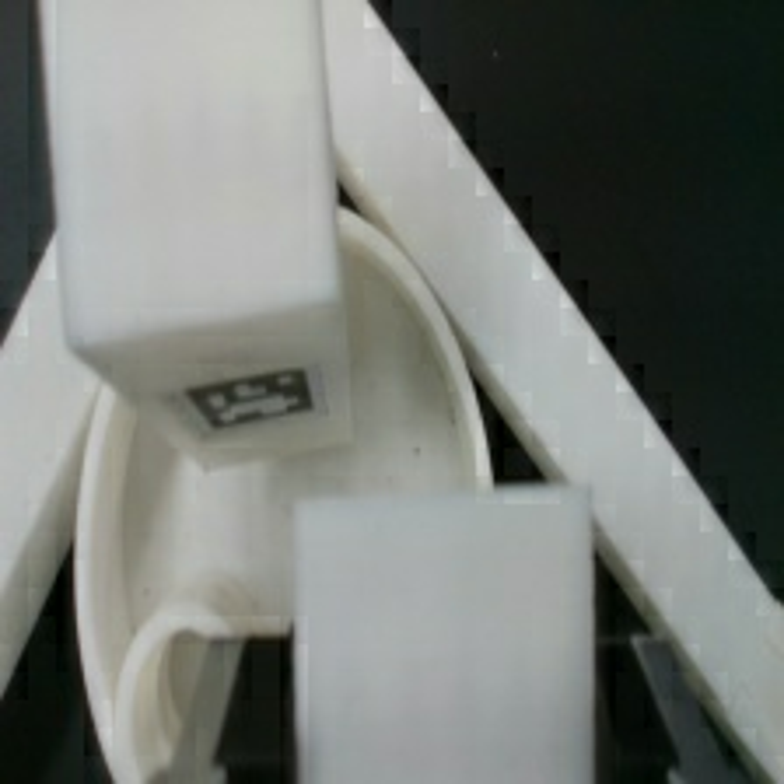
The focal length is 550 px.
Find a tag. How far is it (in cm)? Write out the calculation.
Location: (253, 397)
Opposite edges: (195, 409), (316, 389)
Span in pixels = √((316 − 195)² + (409 − 389)²) = 123 px
Actual span ≈ 2.1 cm
Distance from the camera = focal length × actual span / span in pixels = 550 × 2.1 / 123 = 9.4 cm
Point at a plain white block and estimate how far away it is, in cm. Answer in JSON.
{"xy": [439, 638], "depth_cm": 7.4}
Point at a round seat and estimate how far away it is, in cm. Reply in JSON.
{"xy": [393, 439], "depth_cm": 15.5}
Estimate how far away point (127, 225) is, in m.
0.07
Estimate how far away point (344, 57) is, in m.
0.13
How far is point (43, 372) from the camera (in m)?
0.13
